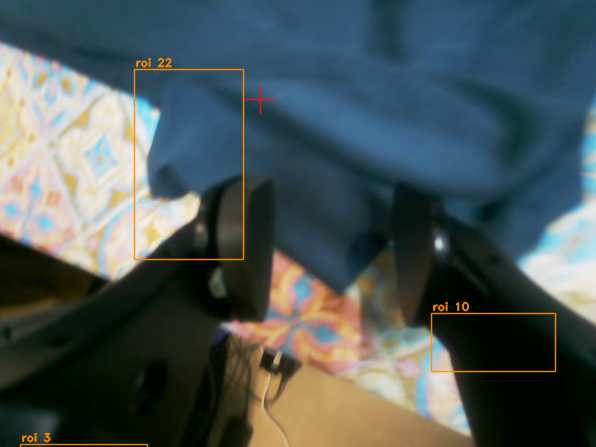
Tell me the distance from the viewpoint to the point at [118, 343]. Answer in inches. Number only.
2.4
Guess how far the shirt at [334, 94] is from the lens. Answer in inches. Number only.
7.0
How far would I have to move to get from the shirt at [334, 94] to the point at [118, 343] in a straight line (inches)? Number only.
6.2
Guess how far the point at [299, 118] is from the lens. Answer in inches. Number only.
7.2
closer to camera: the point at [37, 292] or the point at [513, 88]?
point at [513, 88]
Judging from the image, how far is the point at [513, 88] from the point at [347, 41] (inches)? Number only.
3.7
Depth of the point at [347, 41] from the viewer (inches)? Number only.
7.8
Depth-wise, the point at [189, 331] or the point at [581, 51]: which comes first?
point at [189, 331]
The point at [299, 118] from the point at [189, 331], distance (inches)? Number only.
5.2
